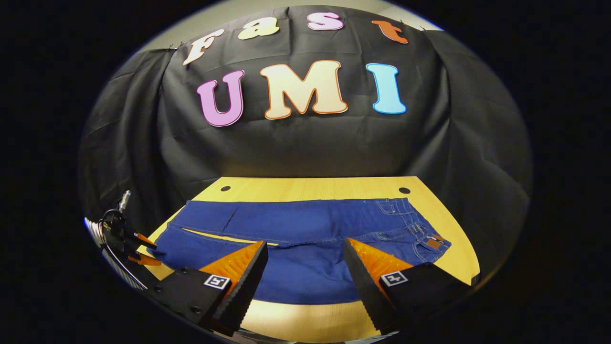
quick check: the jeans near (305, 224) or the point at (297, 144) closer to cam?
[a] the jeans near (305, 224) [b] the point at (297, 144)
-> a
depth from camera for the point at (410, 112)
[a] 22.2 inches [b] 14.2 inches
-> a
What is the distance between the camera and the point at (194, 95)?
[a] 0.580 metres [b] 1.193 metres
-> a
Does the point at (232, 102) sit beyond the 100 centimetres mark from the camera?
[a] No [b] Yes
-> a
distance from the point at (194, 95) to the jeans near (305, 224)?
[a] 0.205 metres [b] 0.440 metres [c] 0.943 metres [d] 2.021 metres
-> c
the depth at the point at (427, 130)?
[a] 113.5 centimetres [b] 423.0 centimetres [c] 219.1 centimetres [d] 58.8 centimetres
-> d
